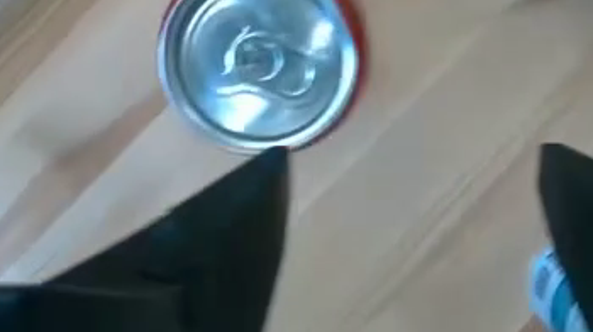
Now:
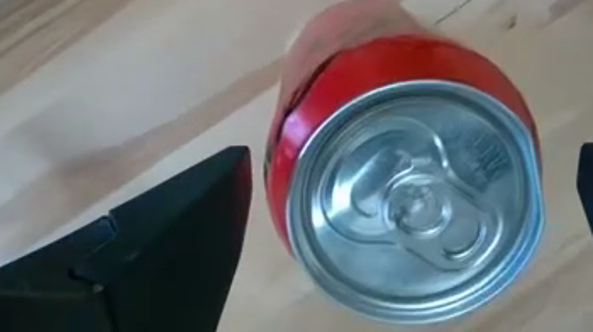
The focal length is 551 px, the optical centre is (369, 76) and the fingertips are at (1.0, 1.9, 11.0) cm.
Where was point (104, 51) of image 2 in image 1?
[75, 55]
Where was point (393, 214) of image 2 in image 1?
[240, 69]
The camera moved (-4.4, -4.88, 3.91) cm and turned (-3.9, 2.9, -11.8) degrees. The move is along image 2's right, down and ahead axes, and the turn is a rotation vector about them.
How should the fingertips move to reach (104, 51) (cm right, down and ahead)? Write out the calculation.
Same point in image 1: (75, 55)
Lens distortion: small
Without the rotation = (75, 55) rotated by (3.9, -2.9, 11.8) degrees = (50, -49)
Disparity in y = -49 - 51 = -100 px
Pixels from centre = -49 - 76 = -125 px
Depth = (focal length * move down - pixels from centre * move ahead) / disparity = (551 * (-4.88) - (-125) * 3.91) / (-100) = (-2688.88 - (-488.75)) / (-100) = -2200.13 / (-100) = 22.0 cm
Right of the camera = (x - centre x) * depth / focal length = (104 - 369) * 22.0 / 551 = -10.6 cm
Down from the camera = (y - centre y) * depth / focal length = (51 - 76) * 22.0 / 551 = -1.0 cm
Offset = (right, down, depth) - fingertips = (-10.6, -1.0, 22.0) - (1.0, 1.9, 11.0) = (-11.6, -2.9, 11.0) cm
Between the fingers? no
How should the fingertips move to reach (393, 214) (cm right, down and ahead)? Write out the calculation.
Same point in image 1: (240, 69)
Lens distortion: small
Without the rotation = (240, 69) rotated by (3.9, -2.9, 11.8) degrees = (218, 2)
Disparity in y = 2 - 214 = -212 px
Pixels from centre = 2 - 76 = -74 px
Depth = (focal length * move down - pixels from centre * move ahead) / disparity = (551 * (-4.88) - (-74) * 3.91) / (-212) = (-2688.88 - (-289.34)) / (-212) = -2399.54 / (-212) = 11.3 cm
Right of the camera = (x - centre x) * depth / focal length = (393 - 369) * 11.3 / 551 = 0.5 cm
Down from the camera = (y - centre y) * depth / focal length = (214 - 76) * 11.3 / 551 = 2.8 cm
Offset = (right, down, depth) - fingertips = (0.5, 2.8, 11.3) - (1.0, 1.9, 11.0) = (-0.5, 0.9, 0.3) cm
Between the fingers? yes
